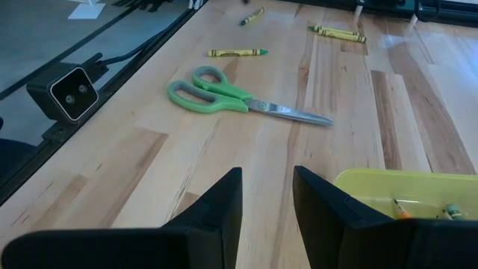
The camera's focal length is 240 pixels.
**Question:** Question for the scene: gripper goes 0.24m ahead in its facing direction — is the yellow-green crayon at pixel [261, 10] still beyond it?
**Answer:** yes

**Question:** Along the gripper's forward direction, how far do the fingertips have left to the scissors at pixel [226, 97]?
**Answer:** roughly 18.5cm

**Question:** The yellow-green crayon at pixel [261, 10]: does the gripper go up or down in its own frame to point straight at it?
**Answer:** up

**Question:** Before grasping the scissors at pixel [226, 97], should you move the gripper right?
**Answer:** no

